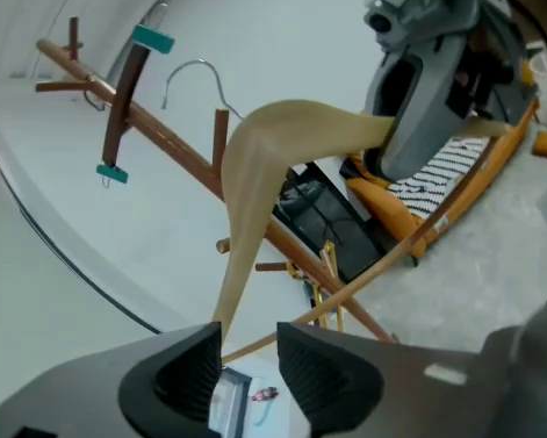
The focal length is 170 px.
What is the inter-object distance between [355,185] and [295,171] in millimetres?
511

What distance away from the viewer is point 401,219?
2.743ft

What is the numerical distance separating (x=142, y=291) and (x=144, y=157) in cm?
101.8

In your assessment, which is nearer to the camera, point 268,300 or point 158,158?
point 268,300

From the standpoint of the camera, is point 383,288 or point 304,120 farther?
point 383,288

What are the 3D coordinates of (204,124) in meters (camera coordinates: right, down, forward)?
(-0.515, -0.755, 1.240)

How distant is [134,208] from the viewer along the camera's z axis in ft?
2.27

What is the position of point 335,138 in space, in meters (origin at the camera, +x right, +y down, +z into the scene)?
(0.038, -0.048, 0.102)

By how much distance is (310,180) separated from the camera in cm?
102.8

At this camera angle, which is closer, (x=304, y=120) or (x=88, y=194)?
(x=304, y=120)

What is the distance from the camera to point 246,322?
0.77 metres

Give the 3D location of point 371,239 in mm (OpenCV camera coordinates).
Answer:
(686, 135, 1171)

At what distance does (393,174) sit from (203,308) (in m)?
0.75

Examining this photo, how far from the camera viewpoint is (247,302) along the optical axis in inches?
35.02

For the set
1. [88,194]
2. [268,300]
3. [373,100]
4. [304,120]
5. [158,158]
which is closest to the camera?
[304,120]

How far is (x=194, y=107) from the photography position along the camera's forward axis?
3.898 ft

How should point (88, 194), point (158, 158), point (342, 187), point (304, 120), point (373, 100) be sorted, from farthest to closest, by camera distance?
point (342, 187)
point (158, 158)
point (88, 194)
point (373, 100)
point (304, 120)

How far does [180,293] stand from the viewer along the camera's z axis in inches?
23.26

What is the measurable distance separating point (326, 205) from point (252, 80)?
103.1 centimetres

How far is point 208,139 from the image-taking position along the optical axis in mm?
1282

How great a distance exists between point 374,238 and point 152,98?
205.8 centimetres

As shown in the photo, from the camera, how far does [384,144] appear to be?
106 mm

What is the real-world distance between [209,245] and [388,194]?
1.03 metres
